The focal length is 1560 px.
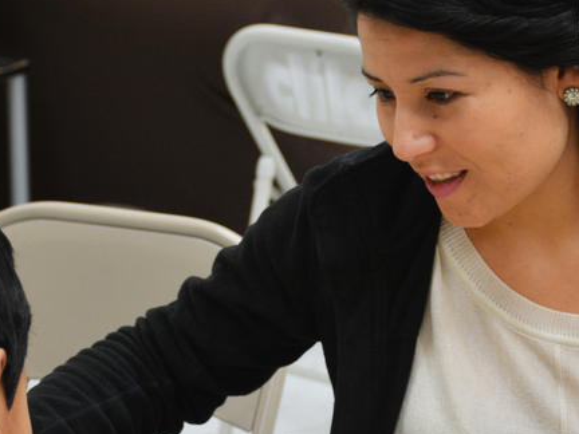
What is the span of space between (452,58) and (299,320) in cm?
34

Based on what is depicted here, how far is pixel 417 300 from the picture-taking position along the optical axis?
1427 millimetres

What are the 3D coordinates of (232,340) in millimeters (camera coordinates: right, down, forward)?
(-54, 117, 1486)

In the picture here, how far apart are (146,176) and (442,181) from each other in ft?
6.29

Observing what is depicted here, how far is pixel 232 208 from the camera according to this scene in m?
3.13

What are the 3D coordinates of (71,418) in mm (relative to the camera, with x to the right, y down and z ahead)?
(-192, 178, 1376)

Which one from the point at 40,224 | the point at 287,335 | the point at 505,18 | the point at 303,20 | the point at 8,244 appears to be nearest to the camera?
the point at 8,244

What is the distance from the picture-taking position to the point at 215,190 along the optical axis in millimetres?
3134

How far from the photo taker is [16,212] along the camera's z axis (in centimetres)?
181

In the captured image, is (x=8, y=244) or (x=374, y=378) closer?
(x=8, y=244)

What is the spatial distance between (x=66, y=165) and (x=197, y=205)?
0.35 m

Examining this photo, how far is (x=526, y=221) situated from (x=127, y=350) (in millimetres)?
386

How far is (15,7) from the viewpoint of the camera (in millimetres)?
3251

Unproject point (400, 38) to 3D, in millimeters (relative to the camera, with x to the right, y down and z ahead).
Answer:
(90, -146, 1279)

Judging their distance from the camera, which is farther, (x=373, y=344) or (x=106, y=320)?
(x=106, y=320)

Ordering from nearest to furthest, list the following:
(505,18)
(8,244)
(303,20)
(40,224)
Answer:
1. (8,244)
2. (505,18)
3. (40,224)
4. (303,20)

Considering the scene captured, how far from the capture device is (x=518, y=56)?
1.26m

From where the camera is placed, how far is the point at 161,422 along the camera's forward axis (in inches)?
57.6

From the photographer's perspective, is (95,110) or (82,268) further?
(95,110)

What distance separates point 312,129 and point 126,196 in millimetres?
879

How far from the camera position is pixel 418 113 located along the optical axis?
131 centimetres

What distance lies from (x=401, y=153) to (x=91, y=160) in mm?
2036

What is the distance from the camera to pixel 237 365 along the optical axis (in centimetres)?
150
